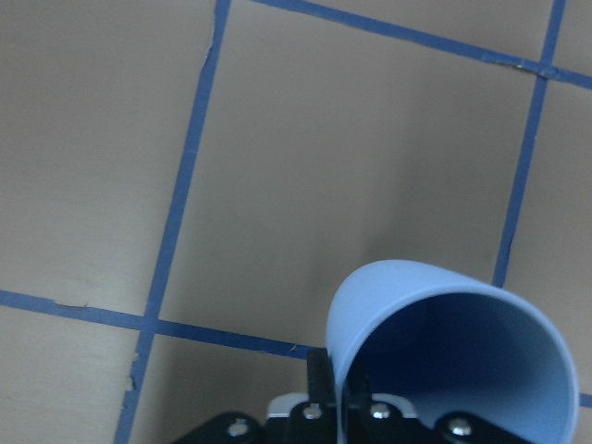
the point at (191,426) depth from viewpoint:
29.6 centimeters
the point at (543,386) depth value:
14.9 centimeters
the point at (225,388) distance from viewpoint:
29.8 centimeters
